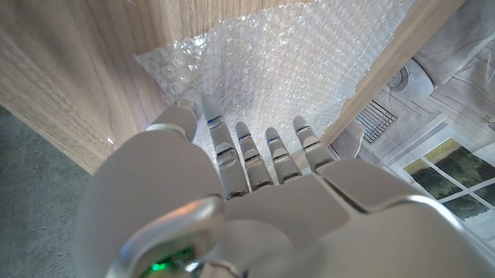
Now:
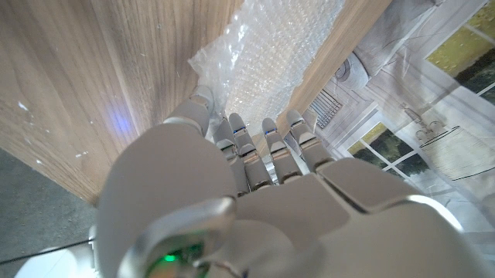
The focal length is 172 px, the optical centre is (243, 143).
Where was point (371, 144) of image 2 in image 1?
[438, 163]
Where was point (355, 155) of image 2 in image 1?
[414, 175]
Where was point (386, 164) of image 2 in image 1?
[460, 189]
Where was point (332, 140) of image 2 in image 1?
[383, 157]
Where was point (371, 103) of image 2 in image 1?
[438, 115]
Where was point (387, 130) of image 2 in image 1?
[461, 147]
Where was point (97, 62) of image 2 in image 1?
[171, 99]
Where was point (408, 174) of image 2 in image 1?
[493, 204]
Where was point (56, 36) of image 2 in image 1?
[144, 81]
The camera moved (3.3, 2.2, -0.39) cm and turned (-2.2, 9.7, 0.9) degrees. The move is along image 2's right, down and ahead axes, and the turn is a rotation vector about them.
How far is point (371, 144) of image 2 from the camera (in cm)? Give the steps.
Match in image 1: (438, 163)
Lens distortion: small
With the camera's turn undone = (438, 163) rotated by (2.2, -9.7, -0.9) degrees = (381, 151)
Parallax in x = 381 − 371 = 10 px
Pixels from centre = 381 − 243 = 138 px
Depth = (focal length × move right − pixels from centre × move ahead) / parallax = (172 × 3.3 − 138 × (-0.39)) / 10 = (567.6 − (-53.82)) / 10 = 621.42 / 10 = 62.1 cm
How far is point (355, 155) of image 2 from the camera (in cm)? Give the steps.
Match in image 1: (414, 175)
Lens distortion: small
With the camera's turn undone = (414, 175) rotated by (2.2, -9.7, -0.9) degrees = (364, 162)
Parallax in x = 364 − 355 = 9 px, too small to triangulate
Depth ≈ 67.3 cm
